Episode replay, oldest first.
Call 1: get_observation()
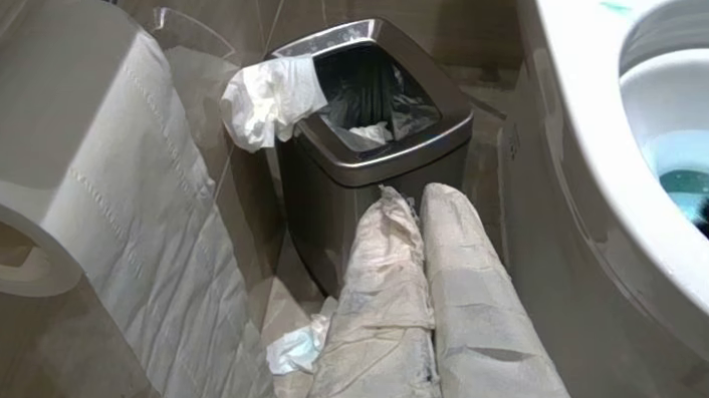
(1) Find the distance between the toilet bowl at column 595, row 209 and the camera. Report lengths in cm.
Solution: 47 centimetres.
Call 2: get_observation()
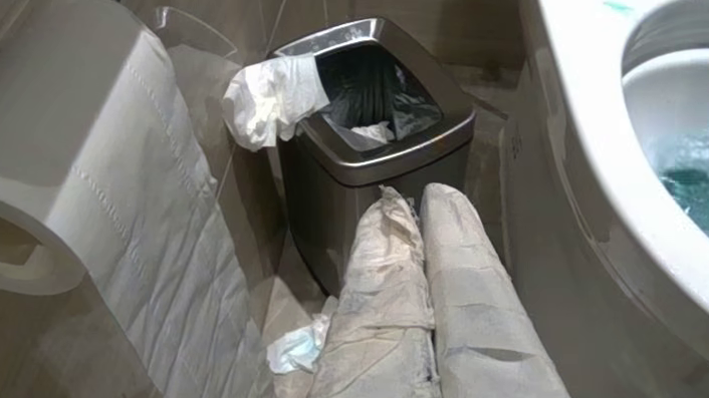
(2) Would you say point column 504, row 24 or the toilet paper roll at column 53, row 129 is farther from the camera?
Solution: Point column 504, row 24.
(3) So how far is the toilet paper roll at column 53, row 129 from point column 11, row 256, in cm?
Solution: 5 centimetres.
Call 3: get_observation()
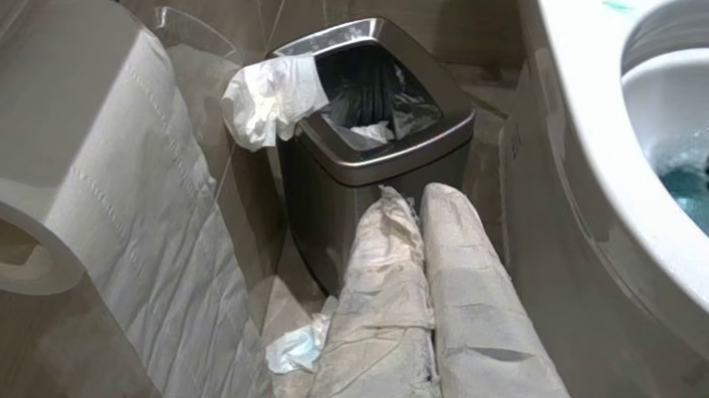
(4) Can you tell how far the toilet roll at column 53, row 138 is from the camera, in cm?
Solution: 22 centimetres.
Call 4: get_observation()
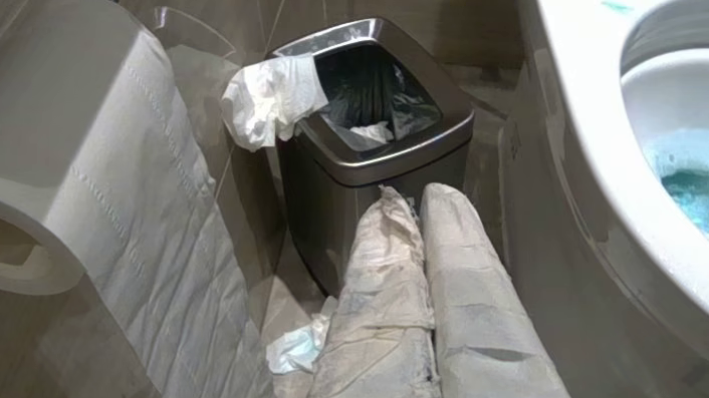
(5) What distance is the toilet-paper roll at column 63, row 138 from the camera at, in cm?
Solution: 22 centimetres.
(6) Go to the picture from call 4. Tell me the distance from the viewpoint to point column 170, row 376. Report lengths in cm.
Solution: 32 centimetres.
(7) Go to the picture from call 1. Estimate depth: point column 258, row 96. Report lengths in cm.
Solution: 70 centimetres.
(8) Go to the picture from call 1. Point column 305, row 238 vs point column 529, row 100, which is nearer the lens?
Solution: Point column 529, row 100.
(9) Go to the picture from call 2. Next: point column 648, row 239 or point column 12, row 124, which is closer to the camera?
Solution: Point column 12, row 124.
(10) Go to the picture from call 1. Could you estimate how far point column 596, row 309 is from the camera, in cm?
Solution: 51 centimetres.
